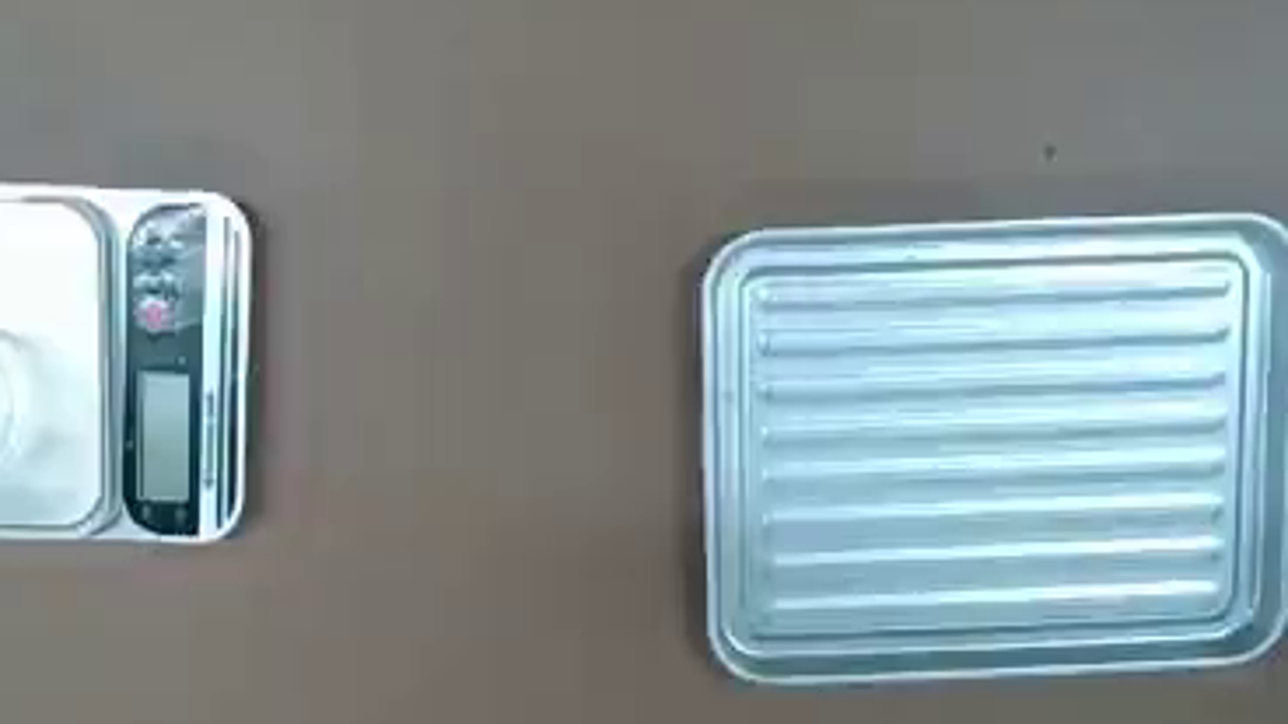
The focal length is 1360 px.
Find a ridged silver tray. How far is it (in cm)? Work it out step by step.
Position in the image: (1002, 445)
Edge pixels: (999, 226), (1013, 673)
Apparent size = sqrt((1013 - 999)**2 + (673 - 226)**2) = 447 px
True size ~ 19.6 cm
Depth = focal length * true size / apparent size = 1360 * 19.6 / 447 = 59.6 cm
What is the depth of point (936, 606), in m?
0.60
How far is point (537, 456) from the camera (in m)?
0.59
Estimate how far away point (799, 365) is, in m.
0.58
